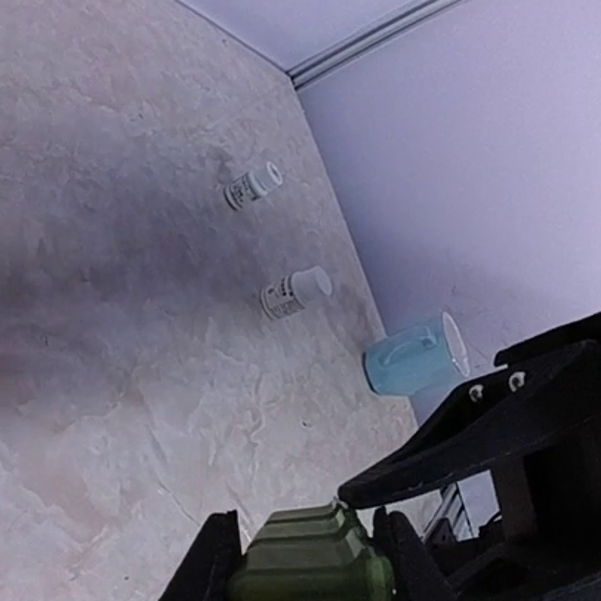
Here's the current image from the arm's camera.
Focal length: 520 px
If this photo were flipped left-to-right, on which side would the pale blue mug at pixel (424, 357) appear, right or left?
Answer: left
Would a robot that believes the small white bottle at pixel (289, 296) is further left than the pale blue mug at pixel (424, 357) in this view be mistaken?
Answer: no
